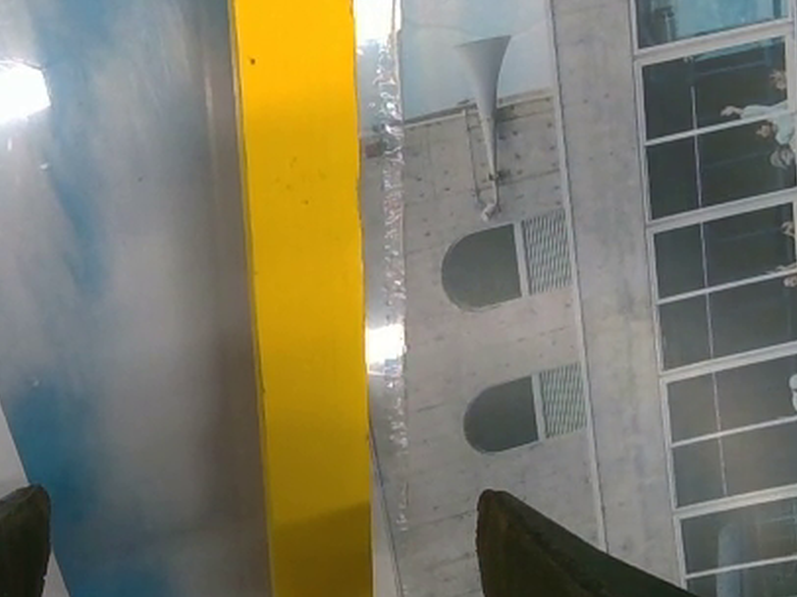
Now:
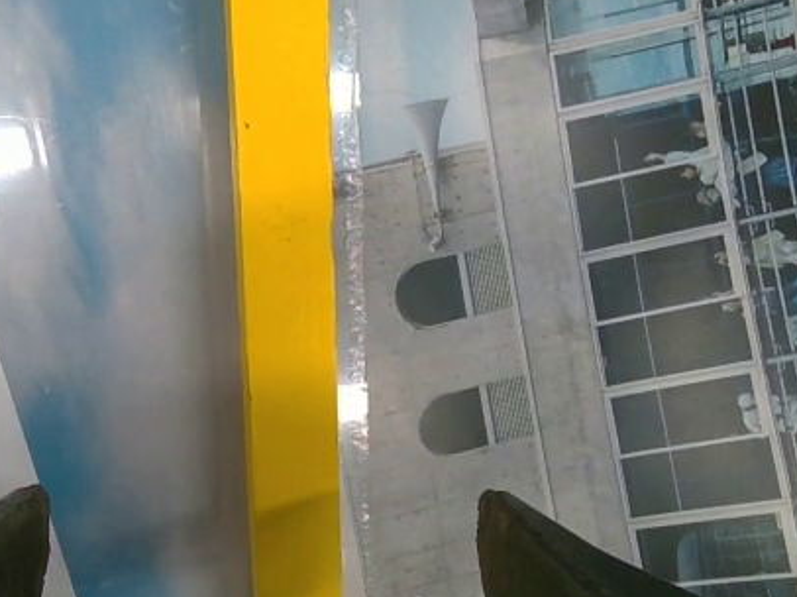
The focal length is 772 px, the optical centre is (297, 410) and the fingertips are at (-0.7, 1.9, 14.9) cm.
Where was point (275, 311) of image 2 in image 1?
[295, 292]
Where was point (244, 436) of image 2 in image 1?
[260, 436]
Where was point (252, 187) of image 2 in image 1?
[260, 135]
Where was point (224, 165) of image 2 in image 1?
[228, 108]
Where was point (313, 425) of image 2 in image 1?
[339, 422]
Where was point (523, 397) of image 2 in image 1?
[577, 385]
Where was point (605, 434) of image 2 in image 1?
[658, 422]
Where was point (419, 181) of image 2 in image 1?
[472, 137]
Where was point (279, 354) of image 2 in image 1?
[296, 340]
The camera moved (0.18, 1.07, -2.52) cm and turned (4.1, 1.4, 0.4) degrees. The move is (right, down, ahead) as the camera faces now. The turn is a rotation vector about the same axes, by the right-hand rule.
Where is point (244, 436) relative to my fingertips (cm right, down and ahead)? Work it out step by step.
In image 1: (260, 436)
Lens distortion: small
With the camera's turn undone = (260, 436) rotated by (-4.1, -1.4, -0.4) degrees = (241, 492)
Parallax in y = 492 - 436 = 56 px
Pixels from centre = 492 - 410 = 82 px
Depth = (focal length * move down - pixels from centre * move ahead) / parallax = (772 * 1.07 - 82 * (-2.52)) / 56 = (826.04 - (-206.64)) / 56 = 1032.68 / 56 = 18.4 cm
Right of the camera = (x - centre x) * depth / focal length = (244 - 297) * 18.4 / 772 = -1.3 cm
Down from the camera = (y - centre y) * depth / focal length = (436 - 410) * 18.4 / 772 = 0.6 cm
From the fingertips = (right, down, depth) - fingertips = (-1.3, 0.6, 18.4) - (-0.7, 1.9, 14.9) = (-0.6, -1.3, 3.5) cm
Between the fingers? no
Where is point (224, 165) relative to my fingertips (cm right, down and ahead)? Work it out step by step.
In image 1: (228, 108)
Lens distortion: too large to triangulate
Estimated depth ≈ 18.0 cm
Right of the camera = (x - centre x) * depth / focal length = (224 - 297) * 18.0 / 772 = -1.7 cm
Down from the camera = (y - centre y) * depth / focal length = (165 - 410) * 18.0 / 772 = -5.7 cm
From the fingertips = (right, down, depth) - fingertips = (-1.7, -5.7, 18.0) - (-0.7, 1.9, 14.9) = (-1.0, -7.6, 3.1) cm
Between the fingers? no
